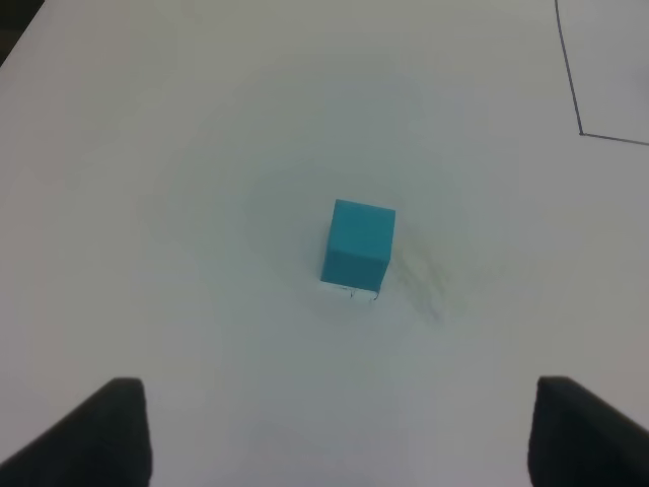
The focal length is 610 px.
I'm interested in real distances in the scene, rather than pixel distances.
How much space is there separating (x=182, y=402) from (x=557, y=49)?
501 millimetres

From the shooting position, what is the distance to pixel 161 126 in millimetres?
485

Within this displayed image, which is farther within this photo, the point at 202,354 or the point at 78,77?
the point at 78,77

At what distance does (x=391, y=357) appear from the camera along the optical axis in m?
0.386

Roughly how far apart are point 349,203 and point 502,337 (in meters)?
0.133

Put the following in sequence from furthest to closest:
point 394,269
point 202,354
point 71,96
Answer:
point 71,96 → point 394,269 → point 202,354

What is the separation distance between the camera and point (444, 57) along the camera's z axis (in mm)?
590

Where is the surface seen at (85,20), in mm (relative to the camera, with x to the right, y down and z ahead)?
(-210, -193, 550)

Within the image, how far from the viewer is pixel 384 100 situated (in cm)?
53.9

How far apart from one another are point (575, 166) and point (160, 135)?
0.337 m

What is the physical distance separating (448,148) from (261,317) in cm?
22.3

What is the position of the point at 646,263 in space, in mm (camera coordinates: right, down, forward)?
(237, 18, 458)

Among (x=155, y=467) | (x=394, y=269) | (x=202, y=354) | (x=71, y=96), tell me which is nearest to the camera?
(x=155, y=467)

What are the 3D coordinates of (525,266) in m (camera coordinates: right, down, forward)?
(0.144, 0.019, 0.443)

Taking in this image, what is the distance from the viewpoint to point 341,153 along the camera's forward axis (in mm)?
492

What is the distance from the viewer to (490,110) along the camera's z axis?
54.8 centimetres

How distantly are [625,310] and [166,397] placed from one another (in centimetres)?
30.9

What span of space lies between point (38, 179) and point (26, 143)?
37 millimetres

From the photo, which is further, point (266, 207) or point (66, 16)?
point (66, 16)

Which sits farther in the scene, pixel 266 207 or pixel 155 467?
pixel 266 207

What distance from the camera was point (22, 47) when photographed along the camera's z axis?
0.521m

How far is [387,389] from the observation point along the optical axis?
1.221ft

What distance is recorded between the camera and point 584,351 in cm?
40.4
